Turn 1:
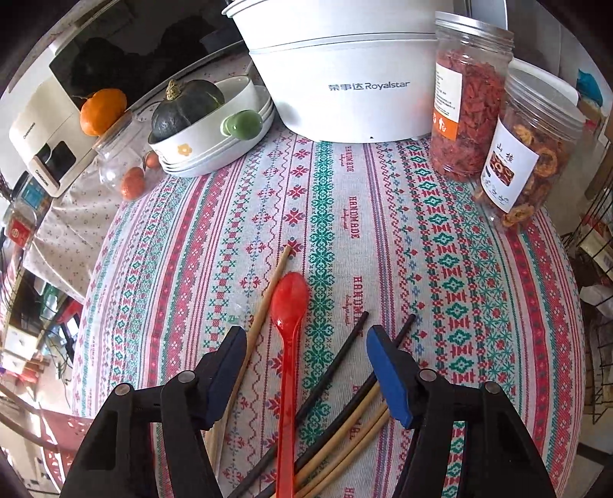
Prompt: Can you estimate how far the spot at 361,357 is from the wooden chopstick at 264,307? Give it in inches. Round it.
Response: 3

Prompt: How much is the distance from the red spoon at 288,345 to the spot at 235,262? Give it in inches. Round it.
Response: 3

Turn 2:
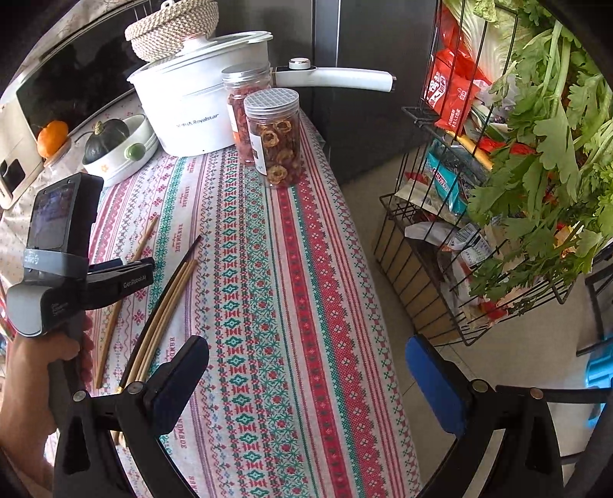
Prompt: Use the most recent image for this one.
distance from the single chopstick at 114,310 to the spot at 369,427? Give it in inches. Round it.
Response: 11

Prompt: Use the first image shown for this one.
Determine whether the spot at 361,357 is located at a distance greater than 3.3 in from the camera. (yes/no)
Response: Yes

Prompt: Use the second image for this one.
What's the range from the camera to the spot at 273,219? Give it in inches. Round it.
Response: 10

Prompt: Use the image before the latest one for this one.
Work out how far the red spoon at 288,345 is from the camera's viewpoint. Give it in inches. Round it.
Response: 6

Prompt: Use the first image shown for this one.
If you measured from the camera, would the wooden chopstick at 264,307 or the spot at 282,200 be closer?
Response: wooden chopstick at 264,307

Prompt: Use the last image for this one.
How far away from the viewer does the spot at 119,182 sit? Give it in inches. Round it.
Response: 12

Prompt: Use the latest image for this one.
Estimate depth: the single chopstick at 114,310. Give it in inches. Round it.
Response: 8

